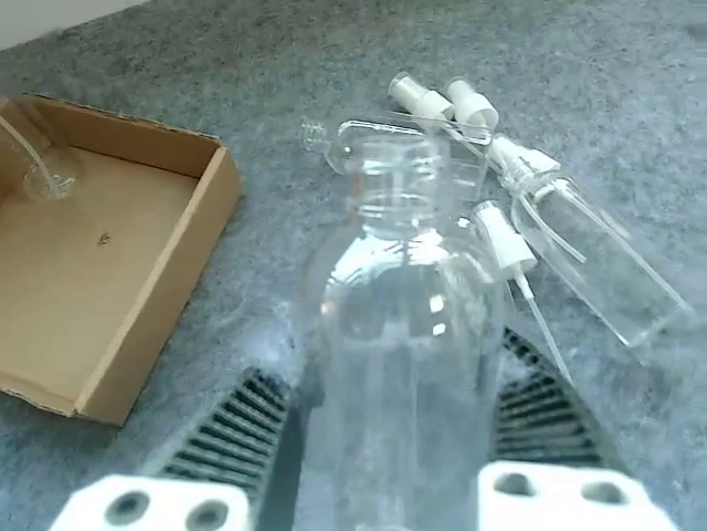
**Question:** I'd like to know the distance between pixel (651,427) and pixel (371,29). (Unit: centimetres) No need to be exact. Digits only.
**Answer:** 31

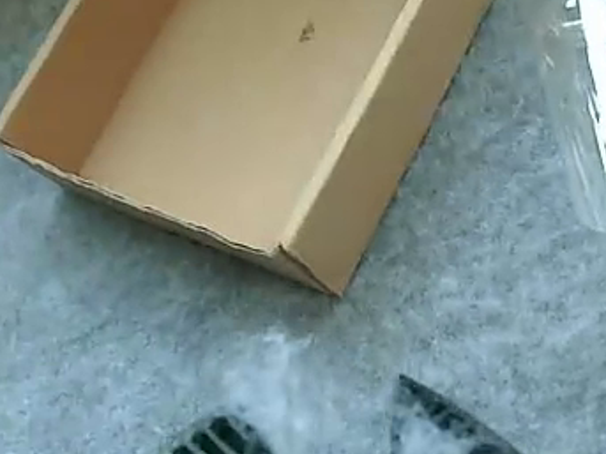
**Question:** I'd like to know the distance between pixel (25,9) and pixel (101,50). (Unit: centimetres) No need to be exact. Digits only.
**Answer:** 8

